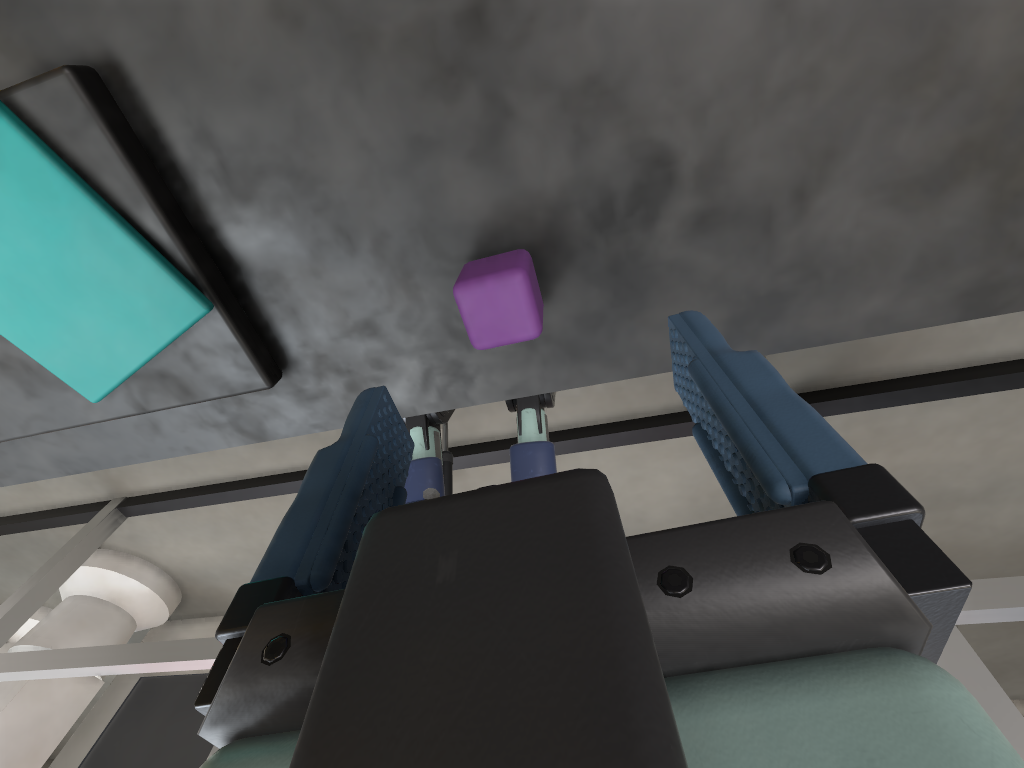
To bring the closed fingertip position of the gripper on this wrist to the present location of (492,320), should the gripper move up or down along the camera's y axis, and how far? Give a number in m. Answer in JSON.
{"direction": "up", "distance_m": 0.033}

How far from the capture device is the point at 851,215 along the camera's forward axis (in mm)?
231

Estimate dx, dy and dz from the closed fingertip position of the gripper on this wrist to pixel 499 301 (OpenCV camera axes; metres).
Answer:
(-0.013, -0.041, 0.070)

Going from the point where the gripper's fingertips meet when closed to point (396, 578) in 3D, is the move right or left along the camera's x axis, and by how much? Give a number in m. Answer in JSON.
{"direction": "left", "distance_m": 0.019}

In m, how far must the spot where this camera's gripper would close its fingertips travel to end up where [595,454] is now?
1.27

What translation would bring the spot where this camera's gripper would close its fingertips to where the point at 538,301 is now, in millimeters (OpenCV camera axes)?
(8, -44, 84)

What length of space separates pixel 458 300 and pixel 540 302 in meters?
0.05

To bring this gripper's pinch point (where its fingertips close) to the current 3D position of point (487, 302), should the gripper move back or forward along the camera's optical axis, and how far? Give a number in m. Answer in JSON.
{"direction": "forward", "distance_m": 0.070}

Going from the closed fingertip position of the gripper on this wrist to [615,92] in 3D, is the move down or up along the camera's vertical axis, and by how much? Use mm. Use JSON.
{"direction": "up", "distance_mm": 134}

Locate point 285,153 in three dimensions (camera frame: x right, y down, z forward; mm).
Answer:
(-116, -118, 235)

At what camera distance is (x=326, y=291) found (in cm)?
27.6

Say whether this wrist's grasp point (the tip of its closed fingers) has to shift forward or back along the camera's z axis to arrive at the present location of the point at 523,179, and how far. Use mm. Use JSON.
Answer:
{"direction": "forward", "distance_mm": 75}

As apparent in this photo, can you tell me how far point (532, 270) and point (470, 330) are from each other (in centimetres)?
4.6

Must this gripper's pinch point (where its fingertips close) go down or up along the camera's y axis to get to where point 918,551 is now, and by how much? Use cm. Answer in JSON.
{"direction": "down", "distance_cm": 2.4}

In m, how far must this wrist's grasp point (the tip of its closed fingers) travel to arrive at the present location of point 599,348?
0.14

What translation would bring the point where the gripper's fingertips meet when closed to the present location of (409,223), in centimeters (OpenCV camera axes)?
(-6.2, -8.8, 9.2)

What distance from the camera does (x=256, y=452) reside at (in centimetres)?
149.3

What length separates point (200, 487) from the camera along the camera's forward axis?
159.6cm

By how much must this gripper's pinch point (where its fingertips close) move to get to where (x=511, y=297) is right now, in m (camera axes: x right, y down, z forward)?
(-0.007, -0.043, 0.068)

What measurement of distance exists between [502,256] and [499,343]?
1.83 inches
